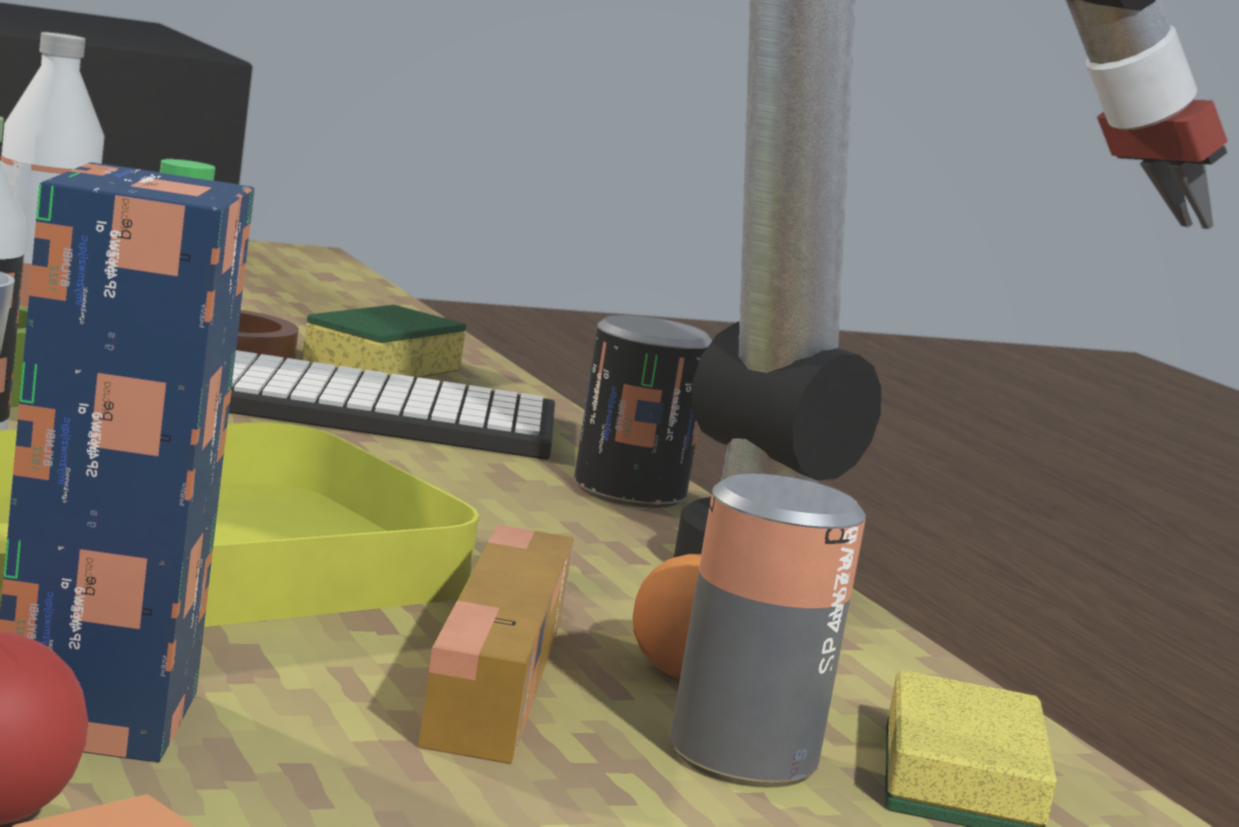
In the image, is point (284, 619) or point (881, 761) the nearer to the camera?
point (881, 761)

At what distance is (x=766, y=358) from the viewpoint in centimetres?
108.5

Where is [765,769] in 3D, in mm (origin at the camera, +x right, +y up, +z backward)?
(62, -150, -836)

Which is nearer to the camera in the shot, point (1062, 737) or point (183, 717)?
point (183, 717)

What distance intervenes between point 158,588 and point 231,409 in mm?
573

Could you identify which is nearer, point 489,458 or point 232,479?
point 232,479

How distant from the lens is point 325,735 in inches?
32.44

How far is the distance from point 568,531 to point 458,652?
0.361 metres

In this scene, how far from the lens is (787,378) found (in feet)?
3.533

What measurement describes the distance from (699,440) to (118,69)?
2264mm

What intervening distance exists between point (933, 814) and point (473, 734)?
0.197 metres

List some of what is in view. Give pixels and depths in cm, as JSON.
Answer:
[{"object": "box", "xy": [497, 646], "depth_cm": 82.7}]

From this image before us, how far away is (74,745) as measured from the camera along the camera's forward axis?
69.2 cm

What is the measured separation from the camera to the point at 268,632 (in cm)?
93.1

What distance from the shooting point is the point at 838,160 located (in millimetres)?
1052

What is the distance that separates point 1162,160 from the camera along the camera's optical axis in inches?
52.77

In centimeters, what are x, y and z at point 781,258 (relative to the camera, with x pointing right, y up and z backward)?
(8.7, 8.3, -106.3)

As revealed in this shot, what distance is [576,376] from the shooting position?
5164 millimetres
